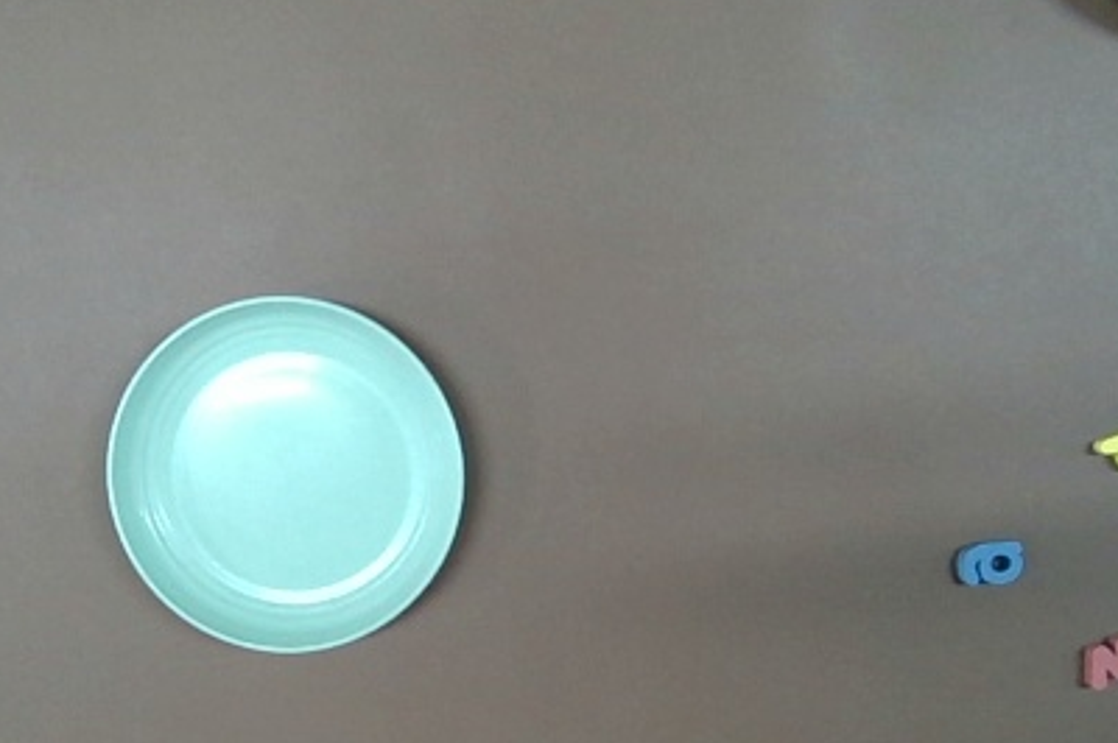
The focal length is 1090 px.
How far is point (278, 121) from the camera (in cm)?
60.6
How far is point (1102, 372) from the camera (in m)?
0.60
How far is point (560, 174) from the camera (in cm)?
60.2
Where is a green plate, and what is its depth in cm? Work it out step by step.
Pixel: (286, 473)
Opposite edges: (158, 347), (413, 601)
Apparent span = sqrt((413 - 158)^2 + (601 - 347)^2) = 360 px
Physical span ≈ 20.1 cm
Depth = focal length * physical span / apparent span = 1090 * 20.1 / 360 = 60.9 cm
